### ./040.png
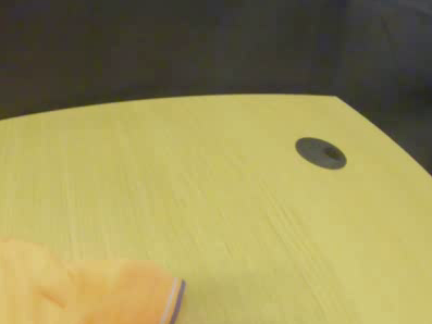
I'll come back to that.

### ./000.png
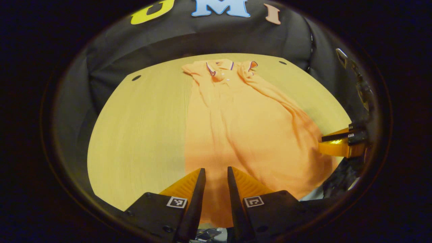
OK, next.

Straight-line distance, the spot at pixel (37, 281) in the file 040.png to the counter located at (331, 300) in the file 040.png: 7.1 inches.
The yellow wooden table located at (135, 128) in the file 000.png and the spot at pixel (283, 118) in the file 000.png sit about 14.1 inches from each other.
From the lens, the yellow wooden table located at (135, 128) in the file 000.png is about 8.5 inches away.
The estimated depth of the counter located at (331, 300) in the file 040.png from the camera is 7.7 inches.
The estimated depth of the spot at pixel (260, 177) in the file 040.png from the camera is 11.5 inches.
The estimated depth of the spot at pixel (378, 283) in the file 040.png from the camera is 8.4 inches.
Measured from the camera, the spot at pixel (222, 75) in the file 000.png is 12.3 inches away.
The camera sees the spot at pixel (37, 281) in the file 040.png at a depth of 6.8 inches.
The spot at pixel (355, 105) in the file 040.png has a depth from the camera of 21.2 inches.
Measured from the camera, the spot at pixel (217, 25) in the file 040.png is 15.3 inches away.
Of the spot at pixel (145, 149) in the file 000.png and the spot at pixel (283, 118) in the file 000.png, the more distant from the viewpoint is the spot at pixel (283, 118) in the file 000.png.
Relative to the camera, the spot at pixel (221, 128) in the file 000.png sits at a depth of 8.1 inches.
